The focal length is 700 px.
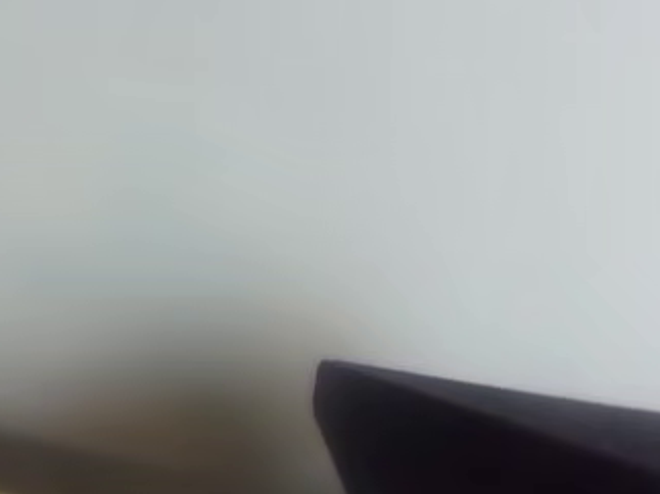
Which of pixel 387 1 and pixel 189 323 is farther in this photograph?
pixel 189 323

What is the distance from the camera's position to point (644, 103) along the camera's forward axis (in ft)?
1.566

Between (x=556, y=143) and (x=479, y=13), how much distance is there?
114mm

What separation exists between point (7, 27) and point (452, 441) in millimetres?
390

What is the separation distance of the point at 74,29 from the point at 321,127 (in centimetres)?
16.6

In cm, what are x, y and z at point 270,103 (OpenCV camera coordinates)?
(-3.5, -8.9, 43.2)

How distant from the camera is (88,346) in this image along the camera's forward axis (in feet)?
1.674

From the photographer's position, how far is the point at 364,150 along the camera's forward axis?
46.1cm

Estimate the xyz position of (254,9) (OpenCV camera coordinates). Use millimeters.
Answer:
(-40, -140, 398)

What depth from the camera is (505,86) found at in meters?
0.453

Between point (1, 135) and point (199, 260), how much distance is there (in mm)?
161

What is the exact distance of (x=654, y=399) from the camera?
0.652m

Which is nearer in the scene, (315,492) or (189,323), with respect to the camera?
(189,323)

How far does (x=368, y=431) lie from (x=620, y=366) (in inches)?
23.20

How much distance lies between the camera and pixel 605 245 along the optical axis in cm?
53.7

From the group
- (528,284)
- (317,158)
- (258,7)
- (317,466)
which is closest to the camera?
(258,7)

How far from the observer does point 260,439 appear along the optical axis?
0.589 meters

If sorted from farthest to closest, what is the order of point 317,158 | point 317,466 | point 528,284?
point 317,466
point 528,284
point 317,158

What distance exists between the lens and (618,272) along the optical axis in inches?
21.81

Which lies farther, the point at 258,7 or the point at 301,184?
the point at 301,184

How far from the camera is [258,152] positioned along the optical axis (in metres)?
0.449

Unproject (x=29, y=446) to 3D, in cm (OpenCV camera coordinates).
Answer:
(-25.3, 18.0, 55.7)
